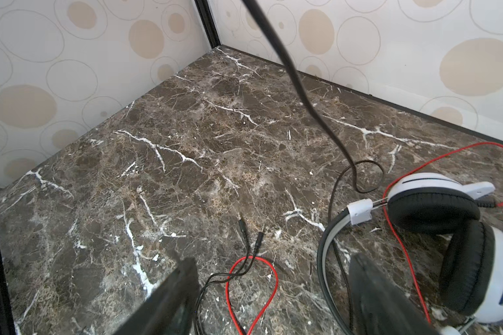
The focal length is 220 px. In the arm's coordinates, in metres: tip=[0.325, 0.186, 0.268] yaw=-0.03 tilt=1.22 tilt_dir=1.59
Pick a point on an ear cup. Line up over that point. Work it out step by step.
Ear cup: pixel (468, 258)
Going straight down, the gripper lands at: (300, 326)
Error right in the picture ≈ 0.180 m
Error up in the picture ≈ 0.041 m
Picture right, in the arm's axes = (cos(yaw), sin(yaw)) = (cos(-0.03), sin(-0.03)) = (1.000, -0.030)
Picture up, in the arm's axes = (-sin(yaw), cos(yaw)) = (0.030, 1.000)
Move = error right * picture right + error up * picture up = 0.180 * (1.000, -0.030) + 0.041 * (0.030, 1.000) = (0.181, 0.036) m
New position = tip + move = (0.325, 0.186) + (0.181, 0.036) = (0.506, 0.222) m
Distance to move = sqrt(0.181^2 + 0.036^2) = 0.185 m
Lined up already (within 0.02 m)? 0.185 >= 0.02, so no
